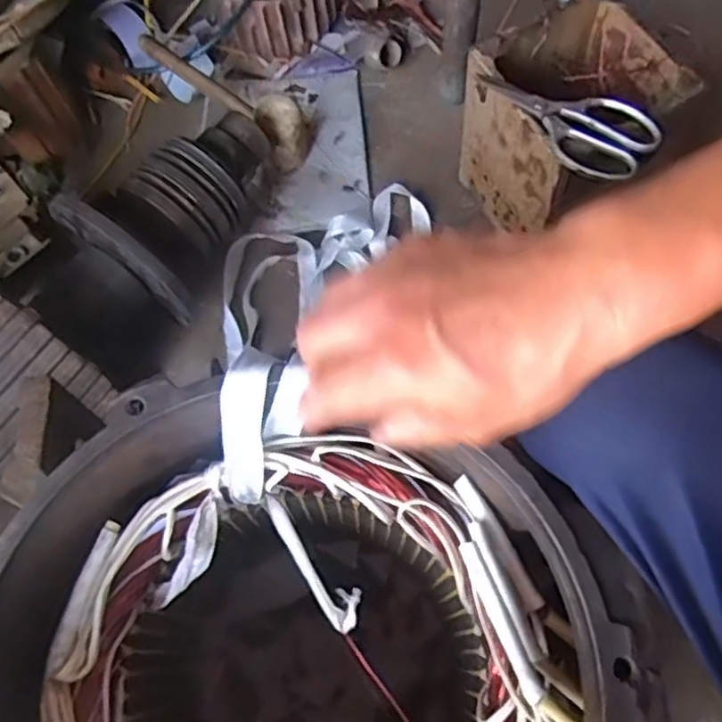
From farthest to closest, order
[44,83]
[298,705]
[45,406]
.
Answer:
[44,83]
[298,705]
[45,406]

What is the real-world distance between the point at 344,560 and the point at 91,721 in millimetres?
386

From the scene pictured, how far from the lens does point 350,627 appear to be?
0.43m

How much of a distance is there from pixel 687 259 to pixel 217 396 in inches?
10.82

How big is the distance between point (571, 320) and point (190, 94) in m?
0.97

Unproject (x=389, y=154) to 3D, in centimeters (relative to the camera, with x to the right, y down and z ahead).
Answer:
(4.1, -30.0, 101.9)

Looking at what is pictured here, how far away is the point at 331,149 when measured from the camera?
3.412ft

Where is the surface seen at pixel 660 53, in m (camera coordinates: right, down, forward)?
(0.325, -0.333, 0.758)

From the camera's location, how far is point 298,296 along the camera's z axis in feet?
3.15

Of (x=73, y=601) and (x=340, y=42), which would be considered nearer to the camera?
(x=73, y=601)

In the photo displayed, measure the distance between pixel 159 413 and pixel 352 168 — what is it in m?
0.68

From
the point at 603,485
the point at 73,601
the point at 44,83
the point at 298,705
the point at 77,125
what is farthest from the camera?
the point at 77,125

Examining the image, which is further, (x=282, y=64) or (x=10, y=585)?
(x=282, y=64)

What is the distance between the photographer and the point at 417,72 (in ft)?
3.62

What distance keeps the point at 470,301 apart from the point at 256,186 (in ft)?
2.63

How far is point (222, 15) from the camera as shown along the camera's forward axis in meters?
1.12

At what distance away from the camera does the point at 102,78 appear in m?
1.10

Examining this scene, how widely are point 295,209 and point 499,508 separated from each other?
65.7cm

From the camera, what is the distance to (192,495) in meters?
0.47

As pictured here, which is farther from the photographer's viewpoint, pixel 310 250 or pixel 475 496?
pixel 310 250

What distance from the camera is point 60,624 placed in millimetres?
431

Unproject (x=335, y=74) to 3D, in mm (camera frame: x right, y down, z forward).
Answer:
(-40, -450, 1098)

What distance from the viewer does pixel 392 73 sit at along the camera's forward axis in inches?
43.01
